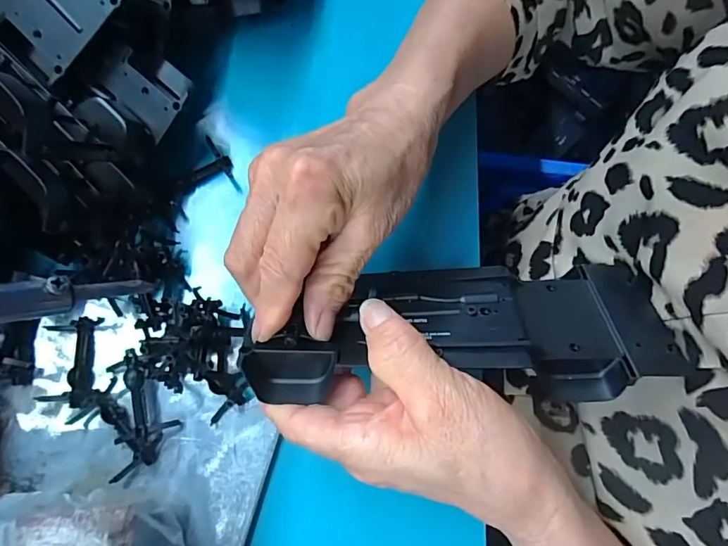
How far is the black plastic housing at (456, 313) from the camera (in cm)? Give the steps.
Edges: (242, 348), (677, 343)
Actual size ~ 21.2 cm
Apparent size = sqrt((677 - 242)**2 + (348 - 343)**2) = 435 px
Focal length ~ 460 px
Distance from the camera = focal length * actual size / apparent size = 460 * 21.2 / 435 = 22.4 cm
